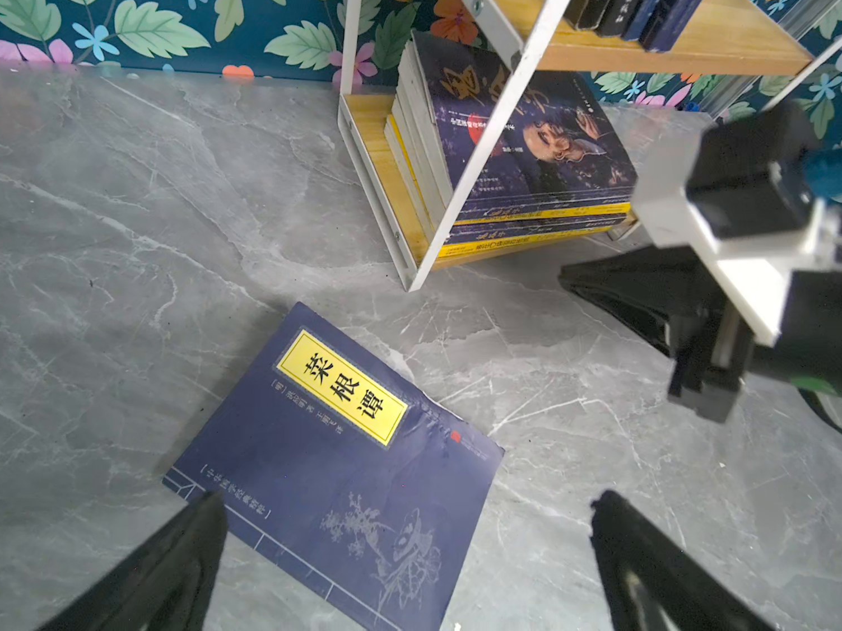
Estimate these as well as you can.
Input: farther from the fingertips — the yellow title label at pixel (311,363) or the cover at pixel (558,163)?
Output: The cover.
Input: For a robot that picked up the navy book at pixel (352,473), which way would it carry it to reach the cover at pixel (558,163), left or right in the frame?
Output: Right.
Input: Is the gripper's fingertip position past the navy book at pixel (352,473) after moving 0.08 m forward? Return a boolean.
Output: False
